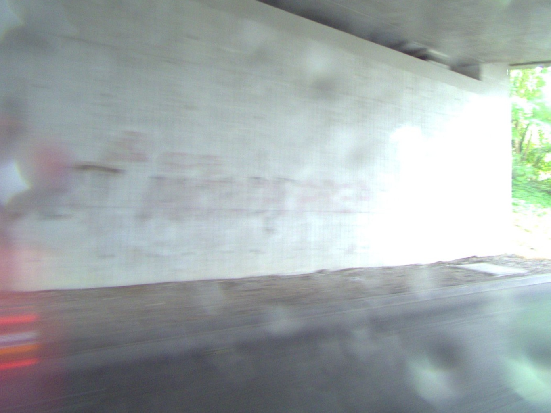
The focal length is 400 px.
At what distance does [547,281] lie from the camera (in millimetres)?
6947

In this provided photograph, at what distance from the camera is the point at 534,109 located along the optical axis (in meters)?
13.4

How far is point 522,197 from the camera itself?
14800mm

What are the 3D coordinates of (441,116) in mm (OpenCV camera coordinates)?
(4143, -2164, 9543)

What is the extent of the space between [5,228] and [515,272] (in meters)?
8.11

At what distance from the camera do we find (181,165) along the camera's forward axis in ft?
22.6

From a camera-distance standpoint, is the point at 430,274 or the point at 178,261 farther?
the point at 430,274

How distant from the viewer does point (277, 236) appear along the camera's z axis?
7.65 meters

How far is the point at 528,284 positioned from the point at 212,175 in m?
5.99

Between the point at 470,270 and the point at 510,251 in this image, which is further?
the point at 510,251

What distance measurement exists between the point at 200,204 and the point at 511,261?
7067 mm

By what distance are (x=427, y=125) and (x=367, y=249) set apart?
336 cm

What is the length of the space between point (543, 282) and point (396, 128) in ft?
14.0

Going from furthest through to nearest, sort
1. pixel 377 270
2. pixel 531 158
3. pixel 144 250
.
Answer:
pixel 531 158
pixel 377 270
pixel 144 250

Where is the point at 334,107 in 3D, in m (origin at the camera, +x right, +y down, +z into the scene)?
(1.22, -1.98, 8.12)

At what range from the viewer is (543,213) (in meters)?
13.9

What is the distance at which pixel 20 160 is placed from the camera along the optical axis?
177cm

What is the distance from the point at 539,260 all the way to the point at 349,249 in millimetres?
4751

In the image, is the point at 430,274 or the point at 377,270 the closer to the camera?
the point at 430,274

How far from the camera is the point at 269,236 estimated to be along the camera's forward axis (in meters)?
7.58

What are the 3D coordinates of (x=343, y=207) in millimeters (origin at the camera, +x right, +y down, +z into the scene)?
(1452, 22, 8307)

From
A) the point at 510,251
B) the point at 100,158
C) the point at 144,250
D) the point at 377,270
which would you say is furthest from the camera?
the point at 510,251

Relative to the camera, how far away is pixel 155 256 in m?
6.71
